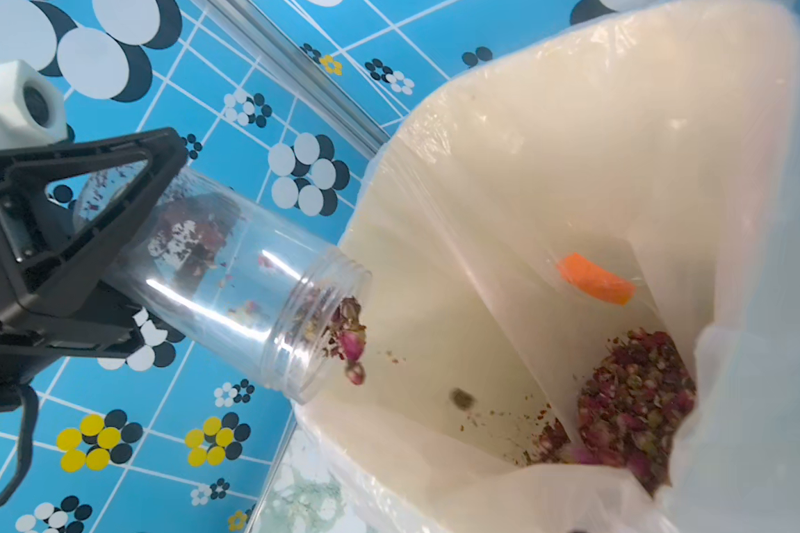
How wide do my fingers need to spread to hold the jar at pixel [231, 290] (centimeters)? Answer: Close to 6cm.
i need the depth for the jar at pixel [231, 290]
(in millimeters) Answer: Approximately 192mm.
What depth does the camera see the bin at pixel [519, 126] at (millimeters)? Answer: It's about 266mm away.
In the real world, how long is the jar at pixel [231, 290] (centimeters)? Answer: About 9cm.
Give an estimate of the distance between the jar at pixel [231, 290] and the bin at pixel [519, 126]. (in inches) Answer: 7in
